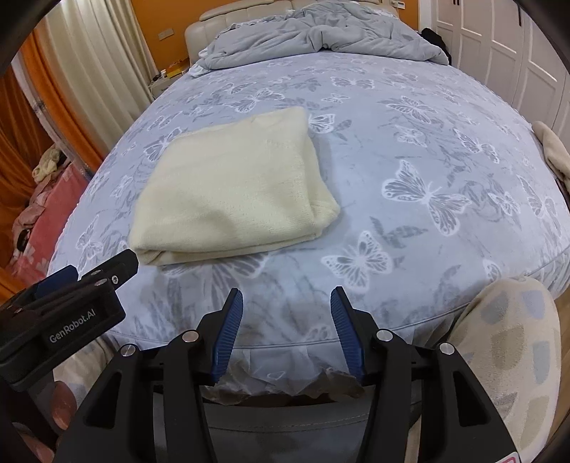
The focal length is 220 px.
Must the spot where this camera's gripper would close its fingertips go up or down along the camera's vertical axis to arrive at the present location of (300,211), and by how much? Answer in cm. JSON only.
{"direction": "up", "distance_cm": 6.5}

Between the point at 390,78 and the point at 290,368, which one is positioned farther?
the point at 390,78

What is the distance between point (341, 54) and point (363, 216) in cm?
99.8

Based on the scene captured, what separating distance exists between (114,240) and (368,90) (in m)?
0.655

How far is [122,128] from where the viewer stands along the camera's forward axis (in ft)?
3.774

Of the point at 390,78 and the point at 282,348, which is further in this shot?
the point at 390,78

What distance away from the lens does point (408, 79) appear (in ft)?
1.647

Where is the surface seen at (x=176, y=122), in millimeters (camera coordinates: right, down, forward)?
(-315, -333, 506)

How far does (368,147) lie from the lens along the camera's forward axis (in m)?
0.312

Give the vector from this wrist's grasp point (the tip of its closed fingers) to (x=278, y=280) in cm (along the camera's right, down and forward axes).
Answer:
(-1.0, 0.5, 9.3)

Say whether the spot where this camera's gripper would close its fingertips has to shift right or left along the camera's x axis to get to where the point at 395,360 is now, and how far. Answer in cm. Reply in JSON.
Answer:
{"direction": "right", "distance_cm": 3.5}

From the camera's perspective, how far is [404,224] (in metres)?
0.230

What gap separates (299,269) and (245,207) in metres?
0.083

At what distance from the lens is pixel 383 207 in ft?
0.810

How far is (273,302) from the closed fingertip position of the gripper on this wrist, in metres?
0.089

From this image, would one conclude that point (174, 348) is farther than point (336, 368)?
No

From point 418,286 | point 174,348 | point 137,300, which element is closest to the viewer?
point 174,348

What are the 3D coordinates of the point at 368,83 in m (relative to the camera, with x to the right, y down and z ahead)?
(0.229, -0.438, 0.477)

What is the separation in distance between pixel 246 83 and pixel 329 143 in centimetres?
49.6

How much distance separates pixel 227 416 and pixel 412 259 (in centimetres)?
25.3

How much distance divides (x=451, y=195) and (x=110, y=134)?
1.818 metres

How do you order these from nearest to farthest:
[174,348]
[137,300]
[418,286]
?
[174,348], [418,286], [137,300]

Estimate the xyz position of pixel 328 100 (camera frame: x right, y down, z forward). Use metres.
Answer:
(0.094, -0.315, 0.426)

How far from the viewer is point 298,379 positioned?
20.6 centimetres

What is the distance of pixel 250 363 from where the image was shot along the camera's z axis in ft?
0.670

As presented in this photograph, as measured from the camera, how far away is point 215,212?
0.215m

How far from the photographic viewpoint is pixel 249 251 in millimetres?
237
